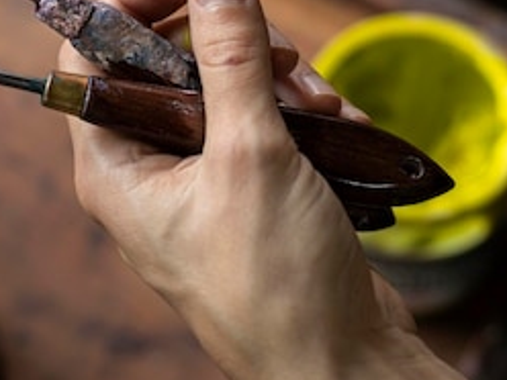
Of the paint jar at <446, 127> and the wooden knife handle at <315, 137>, the shallower in depth is the wooden knife handle.
The estimate for the length of the wooden knife handle at <315, 137> is 10 cm.
